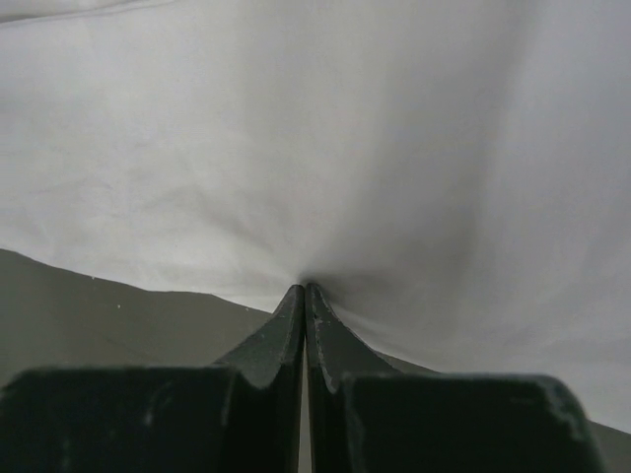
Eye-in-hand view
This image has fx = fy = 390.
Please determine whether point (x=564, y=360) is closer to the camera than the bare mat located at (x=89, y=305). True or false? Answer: true
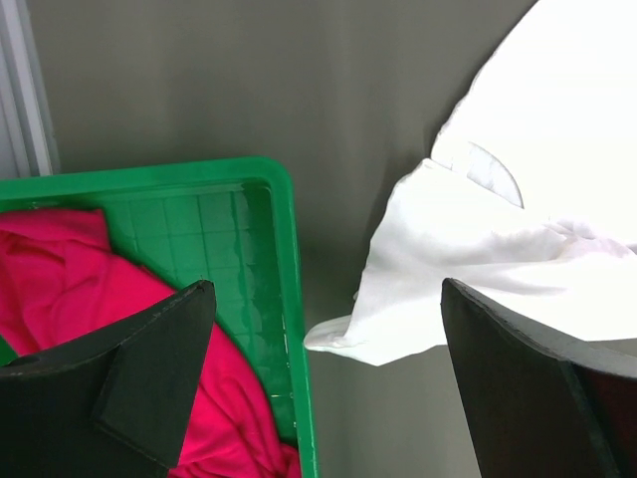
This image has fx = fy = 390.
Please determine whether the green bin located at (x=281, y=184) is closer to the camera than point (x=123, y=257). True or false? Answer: true
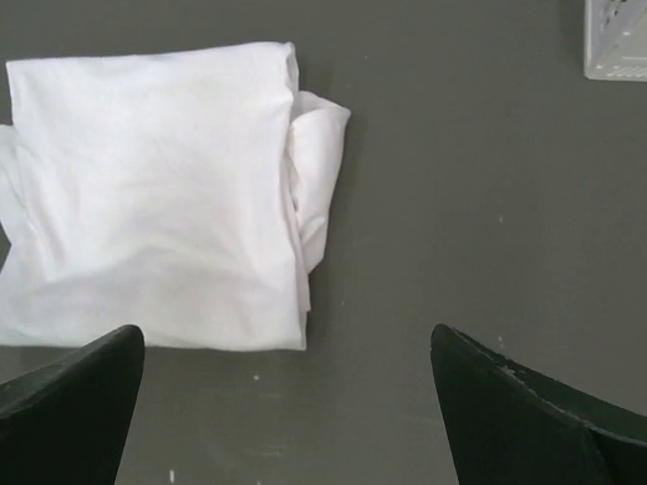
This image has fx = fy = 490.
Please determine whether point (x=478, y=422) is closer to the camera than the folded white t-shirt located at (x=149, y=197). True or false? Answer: true
